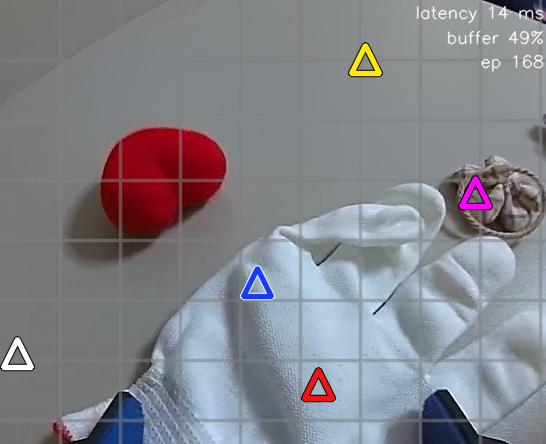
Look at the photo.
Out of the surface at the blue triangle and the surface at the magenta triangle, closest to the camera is the surface at the blue triangle.
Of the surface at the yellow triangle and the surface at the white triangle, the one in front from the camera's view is the surface at the white triangle.
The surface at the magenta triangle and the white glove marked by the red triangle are 9.9 centimetres apart.
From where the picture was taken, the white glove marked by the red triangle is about 11.0 centimetres away.
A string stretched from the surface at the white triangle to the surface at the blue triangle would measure 8.8 centimetres.
